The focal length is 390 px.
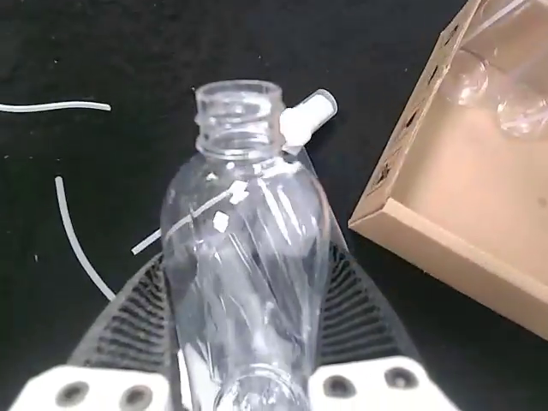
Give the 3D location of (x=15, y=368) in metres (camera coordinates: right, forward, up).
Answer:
(-0.122, 0.187, -0.082)

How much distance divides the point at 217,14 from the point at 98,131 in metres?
0.098

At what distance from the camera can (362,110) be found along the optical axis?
228mm

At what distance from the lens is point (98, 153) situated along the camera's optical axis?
0.213 m

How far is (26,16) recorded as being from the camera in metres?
0.228

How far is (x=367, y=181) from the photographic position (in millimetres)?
220

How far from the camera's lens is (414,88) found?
0.763 feet

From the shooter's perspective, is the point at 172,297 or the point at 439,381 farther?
the point at 439,381

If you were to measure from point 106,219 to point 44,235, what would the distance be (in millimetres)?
31

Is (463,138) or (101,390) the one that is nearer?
(101,390)

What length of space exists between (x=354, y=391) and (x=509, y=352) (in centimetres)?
17.8

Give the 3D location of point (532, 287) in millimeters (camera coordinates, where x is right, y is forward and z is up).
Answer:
(106, 157, -35)

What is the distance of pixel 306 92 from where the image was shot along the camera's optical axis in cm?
22.7

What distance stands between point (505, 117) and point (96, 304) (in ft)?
0.839

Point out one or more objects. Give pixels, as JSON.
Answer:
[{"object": "clear plastic bottle", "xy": [244, 223]}]

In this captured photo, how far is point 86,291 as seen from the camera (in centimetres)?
19.7

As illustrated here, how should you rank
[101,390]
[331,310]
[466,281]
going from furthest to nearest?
[466,281], [331,310], [101,390]

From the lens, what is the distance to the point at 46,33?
0.226 m
